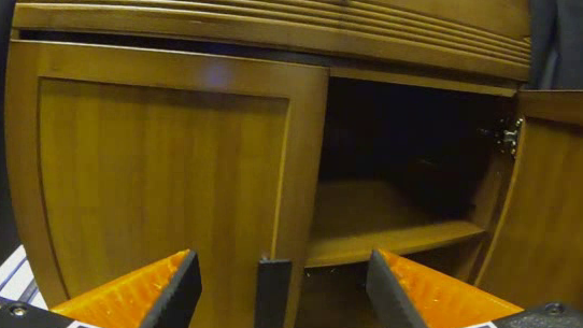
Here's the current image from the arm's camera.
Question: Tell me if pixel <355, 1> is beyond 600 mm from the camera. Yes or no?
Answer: No.

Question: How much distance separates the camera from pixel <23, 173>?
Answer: 232 mm.

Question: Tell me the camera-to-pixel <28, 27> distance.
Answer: 191 mm.

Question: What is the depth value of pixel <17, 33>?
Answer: 192 mm.

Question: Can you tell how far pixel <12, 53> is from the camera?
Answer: 192 mm.

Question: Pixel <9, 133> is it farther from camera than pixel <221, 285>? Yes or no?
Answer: No.

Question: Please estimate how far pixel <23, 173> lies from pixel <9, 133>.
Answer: 41 mm.

